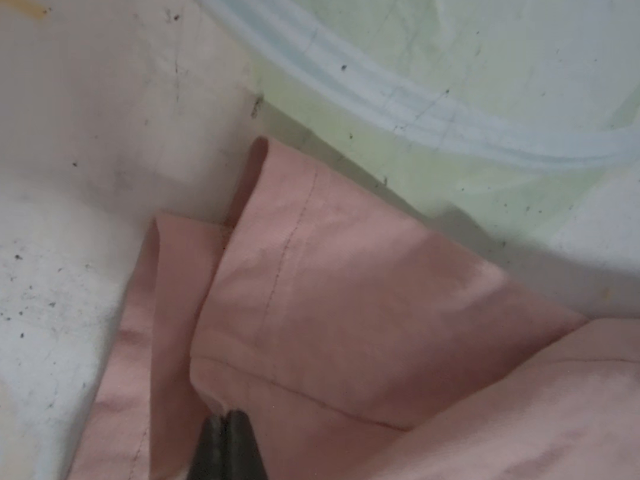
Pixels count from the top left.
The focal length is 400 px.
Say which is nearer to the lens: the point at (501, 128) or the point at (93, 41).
The point at (93, 41).
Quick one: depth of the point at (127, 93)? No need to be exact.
Approximately 11 cm.
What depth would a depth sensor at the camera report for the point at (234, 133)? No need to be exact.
Approximately 13 cm.
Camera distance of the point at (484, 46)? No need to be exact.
Approximately 17 cm.
